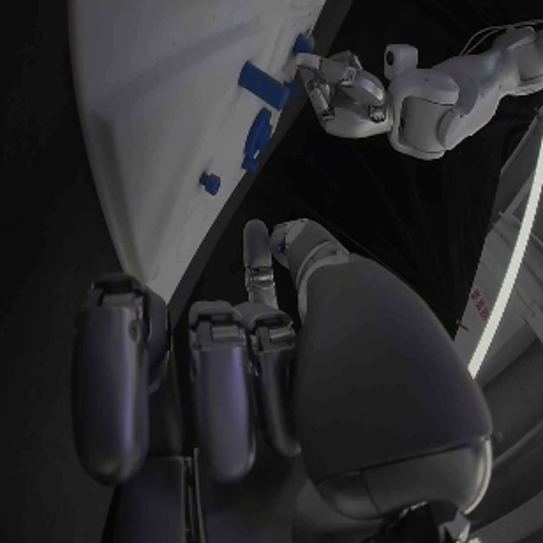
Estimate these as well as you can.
[request] Estimate how far from the lens the point at 133,138 is. Use centimetres. Number only.
[reply] 8.2
[request] Find the depth of the point at 140,69. Use centimetres. Number only.
[reply] 7.8
[request] Looking at this photo, is the point at 198,175 farther from the camera than the point at 228,64?
[reply] yes
[request] Who is nearer to the camera, the point at 164,92 or the point at 168,178?
[reply] point at 164,92
[request] How far away does the point at 156,223 sit from the point where this was shot in centimetres? Number only.
[reply] 13.5
